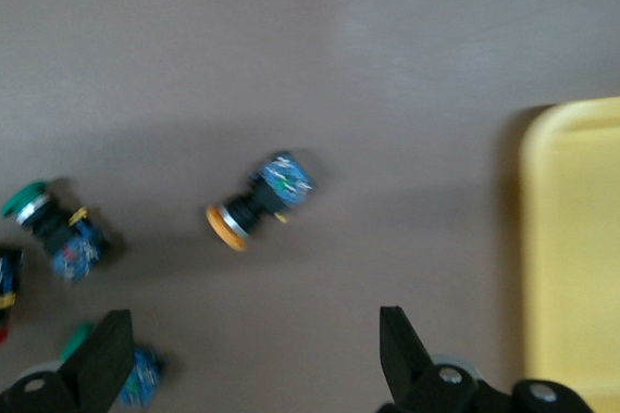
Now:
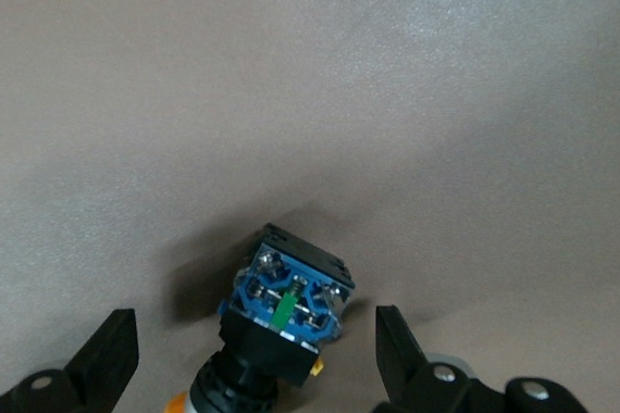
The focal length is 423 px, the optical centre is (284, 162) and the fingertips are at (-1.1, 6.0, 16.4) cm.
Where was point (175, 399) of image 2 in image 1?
[214, 207]
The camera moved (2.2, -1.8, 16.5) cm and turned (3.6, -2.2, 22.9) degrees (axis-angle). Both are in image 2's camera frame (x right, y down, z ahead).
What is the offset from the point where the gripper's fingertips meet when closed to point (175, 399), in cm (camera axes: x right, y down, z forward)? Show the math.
Same point in image 1: (214, 207)
Lens distortion: small
Without the rotation = (214, 207) rotated by (-3.6, 2.2, -22.9) degrees = (258, 254)
Disparity in y = 254 - 399 = -145 px
Pixels from centre = 254 - 162 = 92 px
Depth = (focal length * move down - pixels from centre * move ahead) / disparity = (423 * (-1.8) - 92 * 16.5) / (-145) = (-761.4 - 1518) / (-145) = -2279.4 / (-145) = 15.7 cm
Right of the camera = (x - centre x) * depth / focal length = (175 - 284) * 15.7 / 423 = -4.0 cm
Down from the camera = (y - centre y) * depth / focal length = (399 - 162) * 15.7 / 423 = 8.8 cm
From the fingertips = (right, down, depth) - fingertips = (-4.0, 8.8, 15.7) - (-1.1, 6.0, 16.4) = (-2.9, 2.8, -0.7) cm
If I closed now, would that point be between the fingertips? no
